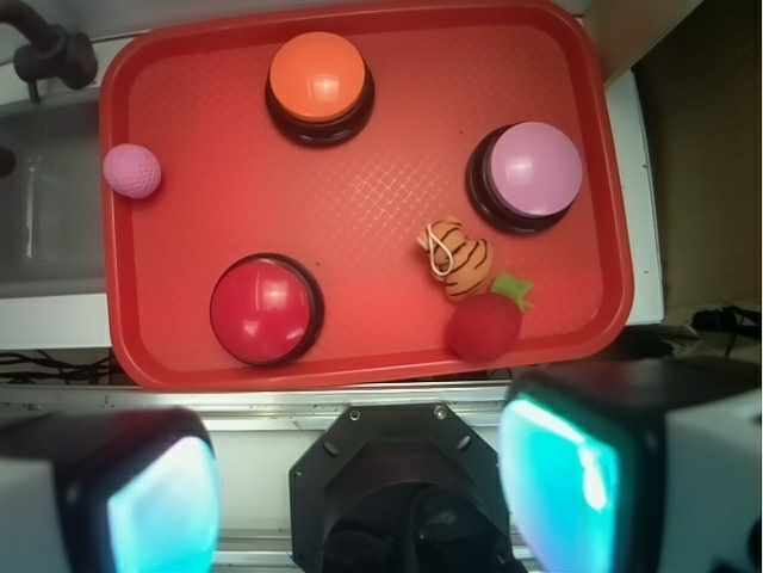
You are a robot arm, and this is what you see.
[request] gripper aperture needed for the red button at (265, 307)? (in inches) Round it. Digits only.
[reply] 3
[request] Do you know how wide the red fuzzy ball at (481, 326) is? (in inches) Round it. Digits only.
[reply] 2
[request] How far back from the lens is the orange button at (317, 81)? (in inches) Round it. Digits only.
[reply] 11
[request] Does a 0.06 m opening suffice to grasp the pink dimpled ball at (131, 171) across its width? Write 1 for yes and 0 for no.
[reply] 1
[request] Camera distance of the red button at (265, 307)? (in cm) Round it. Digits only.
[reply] 27
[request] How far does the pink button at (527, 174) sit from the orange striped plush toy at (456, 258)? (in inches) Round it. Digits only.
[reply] 3
